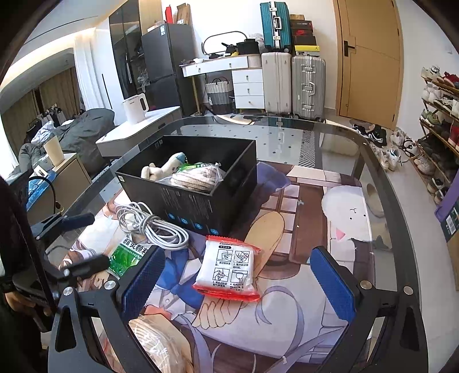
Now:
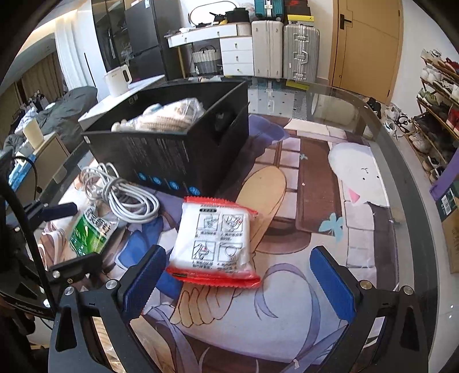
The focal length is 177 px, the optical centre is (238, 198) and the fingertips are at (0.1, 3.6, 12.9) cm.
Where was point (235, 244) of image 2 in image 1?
[243, 271]
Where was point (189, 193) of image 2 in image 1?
[210, 233]
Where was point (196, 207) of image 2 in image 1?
[216, 244]
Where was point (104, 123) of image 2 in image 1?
[134, 163]
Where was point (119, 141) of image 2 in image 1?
[154, 188]
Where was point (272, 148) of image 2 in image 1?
[275, 195]
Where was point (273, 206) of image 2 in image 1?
[273, 244]
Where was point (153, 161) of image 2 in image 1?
[183, 207]
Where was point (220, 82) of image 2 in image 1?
[234, 139]
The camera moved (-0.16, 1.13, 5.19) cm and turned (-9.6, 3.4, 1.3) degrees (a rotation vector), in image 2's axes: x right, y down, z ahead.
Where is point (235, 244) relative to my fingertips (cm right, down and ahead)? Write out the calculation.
In image 1: (243, 271)
Lens distortion: small
Without the rotation = (243, 271) rotated by (9.6, -3.4, -1.3) degrees = (234, 238)
Shift in y = 238 - 244 = -6 px, too small to triangulate
Estimated depth: about 10.6 cm
Right of the camera = (x - centre x) * depth / focal length = (235 - 238) * 10.6 / 177 = -0.2 cm
Down from the camera = (y - centre y) * depth / focal length = (244 - 198) * 10.6 / 177 = 2.8 cm
From the fingertips = (right, down, depth) - fingertips = (-0.2, 2.8, 10.6) - (0.1, 3.6, 12.9) = (-0.3, -0.8, -2.3) cm
Would closing now pinch that exact spot? maybe
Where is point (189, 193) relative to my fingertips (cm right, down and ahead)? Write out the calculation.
In image 1: (210, 233)
Lens distortion: small
Without the rotation = (210, 233) rotated by (9.6, -3.4, -1.3) degrees = (200, 204)
Shift in x = 200 - 189 = 11 px
Pixels from centre = 200 - 238 = -38 px
Depth = (focal length * move right - pixels from centre * move ahead) / shift = (177 * (-0.16) - (-38) * 5.19) / 11 = (-28.32 - (-197.22)) / 11 = 168.9 / 11 = 15.4 cm
Right of the camera = (x - centre x) * depth / focal length = (189 - 238) * 15.4 / 177 = -4.3 cm
Down from the camera = (y - centre y) * depth / focal length = (193 - 198) * 15.4 / 177 = -0.4 cm
From the fingertips = (right, down, depth) - fingertips = (-4.3, -0.4, 15.4) - (0.1, 3.6, 12.9) = (-4.4, -4.0, 2.5) cm
Would closing now pinch that exact spot? no
